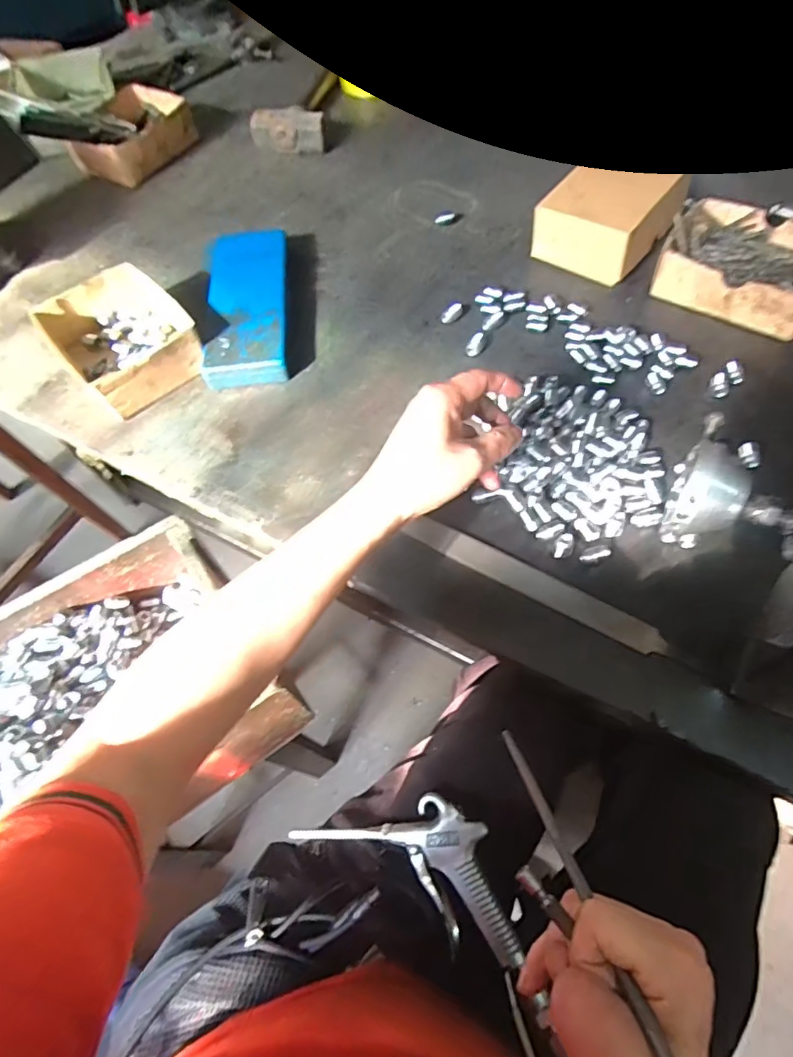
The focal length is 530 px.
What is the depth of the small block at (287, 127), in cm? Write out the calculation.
Edge pixels: (249, 130), (324, 130)
Physical size: about 11.3 cm
Apparent size = 324 - 249 = 75 px
Distance = focal length * physical size / apparent size = 530 * 11.3 / 75 = 79.9 cm
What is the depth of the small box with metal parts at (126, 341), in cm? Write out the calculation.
Edge pixels: (86, 279), (165, 397)
Physical size: about 15.5 cm
Apparent size = sqrt((165 - 86)^2 + (397 - 279)^2) = 142 px
Distance = focal length * physical size / apparent size = 530 * 15.5 / 142 = 57.9 cm
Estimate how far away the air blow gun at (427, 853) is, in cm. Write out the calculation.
Edge pixels: (290, 832), (519, 971)
Physical size: about 21.3 cm
Apparent size = sqrt((519 - 290)^2 + (971 - 832)^2) = 268 px
Distance = focal length * physical size / apparent size = 530 * 21.3 / 268 = 42.1 cm
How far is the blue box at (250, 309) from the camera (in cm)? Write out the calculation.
Edge pixels: (243, 231), (245, 387)
Physical size: about 18.1 cm
Apparent size = sqrt((245 - 243)^2 + (387 - 231)^2) = 156 px
Distance = focal length * physical size / apparent size = 530 * 18.1 / 156 = 61.5 cm
